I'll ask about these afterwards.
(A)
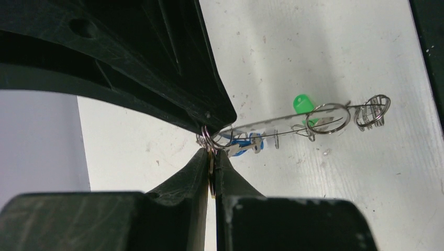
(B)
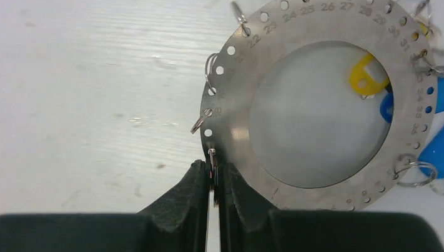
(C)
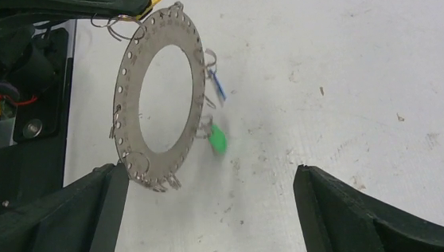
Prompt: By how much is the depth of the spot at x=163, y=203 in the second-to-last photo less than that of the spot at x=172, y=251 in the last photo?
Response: 11.5 inches

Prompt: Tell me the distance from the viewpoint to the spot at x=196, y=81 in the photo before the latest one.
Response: ~7.0 inches

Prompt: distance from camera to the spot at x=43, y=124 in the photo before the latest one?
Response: ~7.8 inches

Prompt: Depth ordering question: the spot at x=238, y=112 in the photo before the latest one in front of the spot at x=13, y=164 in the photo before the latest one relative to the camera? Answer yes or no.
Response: Yes

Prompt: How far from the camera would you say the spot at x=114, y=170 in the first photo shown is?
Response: ~21.0 inches

